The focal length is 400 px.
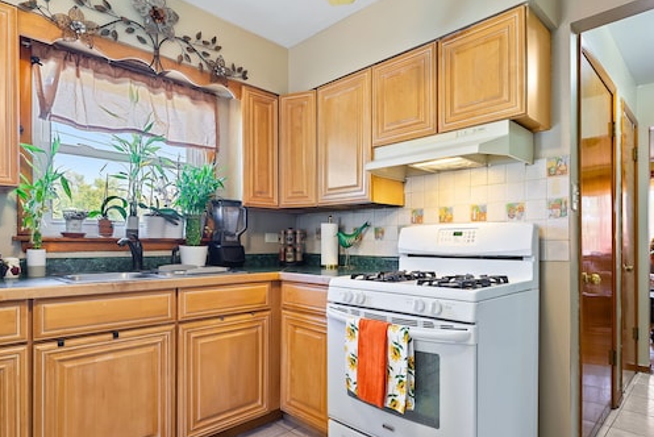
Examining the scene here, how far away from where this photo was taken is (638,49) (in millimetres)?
2769

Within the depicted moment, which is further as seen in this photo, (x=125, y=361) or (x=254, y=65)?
(x=254, y=65)

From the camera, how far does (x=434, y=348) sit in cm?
149

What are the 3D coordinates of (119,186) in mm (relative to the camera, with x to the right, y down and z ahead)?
(-1290, -197, 2586)

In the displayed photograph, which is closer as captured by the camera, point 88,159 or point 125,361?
point 125,361

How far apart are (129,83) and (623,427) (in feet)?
12.1

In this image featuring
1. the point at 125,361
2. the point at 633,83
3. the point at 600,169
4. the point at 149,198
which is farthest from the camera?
the point at 633,83

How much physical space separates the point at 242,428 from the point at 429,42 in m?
2.38

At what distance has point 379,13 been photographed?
2477 millimetres

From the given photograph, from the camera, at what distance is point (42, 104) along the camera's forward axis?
7.49 ft

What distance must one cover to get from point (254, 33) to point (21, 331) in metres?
2.32

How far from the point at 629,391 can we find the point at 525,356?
194cm

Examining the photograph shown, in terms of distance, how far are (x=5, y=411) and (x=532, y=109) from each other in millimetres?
2444

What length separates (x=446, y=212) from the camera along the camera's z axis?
7.52ft

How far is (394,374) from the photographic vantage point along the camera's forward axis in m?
1.56

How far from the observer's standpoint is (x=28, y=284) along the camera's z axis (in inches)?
65.7

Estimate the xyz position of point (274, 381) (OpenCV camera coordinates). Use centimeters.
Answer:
(-31, 97, 236)

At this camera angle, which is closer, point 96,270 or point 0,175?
point 0,175

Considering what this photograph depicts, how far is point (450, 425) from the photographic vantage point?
4.71 ft

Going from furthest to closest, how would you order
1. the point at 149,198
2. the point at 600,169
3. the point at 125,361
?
the point at 149,198 > the point at 600,169 > the point at 125,361

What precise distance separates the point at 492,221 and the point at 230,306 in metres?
1.47

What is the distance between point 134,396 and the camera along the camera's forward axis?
184 centimetres

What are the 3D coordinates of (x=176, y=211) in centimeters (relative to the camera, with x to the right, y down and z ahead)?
(-98, -4, 270)
